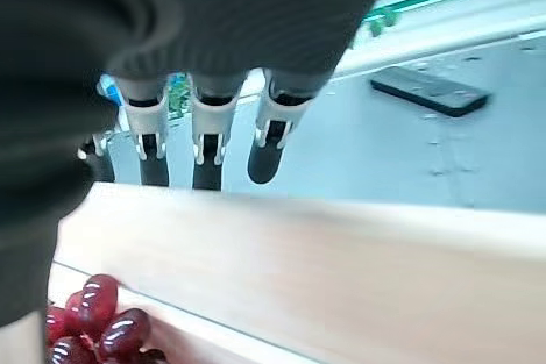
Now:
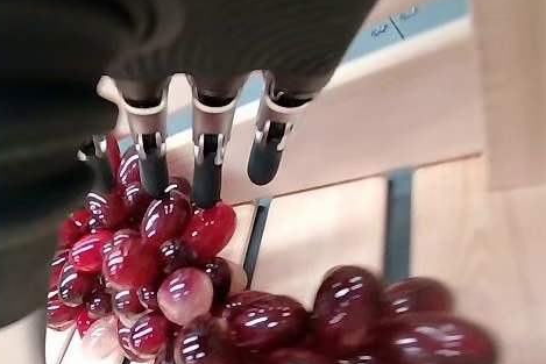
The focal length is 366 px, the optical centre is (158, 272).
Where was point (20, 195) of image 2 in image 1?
on the gripper
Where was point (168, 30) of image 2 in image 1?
on the gripper
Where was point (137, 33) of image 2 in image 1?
on the gripper
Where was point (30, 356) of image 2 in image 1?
on the gripper
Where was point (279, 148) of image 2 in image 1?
on the gripper
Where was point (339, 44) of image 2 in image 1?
on the gripper
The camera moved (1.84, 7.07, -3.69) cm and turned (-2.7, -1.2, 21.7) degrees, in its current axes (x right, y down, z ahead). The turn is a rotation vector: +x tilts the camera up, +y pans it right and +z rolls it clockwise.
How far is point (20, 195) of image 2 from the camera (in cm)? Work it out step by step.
In image 1: it moves with the camera, so can't triangulate
Depth by eye ≈ 5.3 cm
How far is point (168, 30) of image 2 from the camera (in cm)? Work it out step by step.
In image 1: it moves with the camera, so can't triangulate
Depth by eye ≈ 5.7 cm
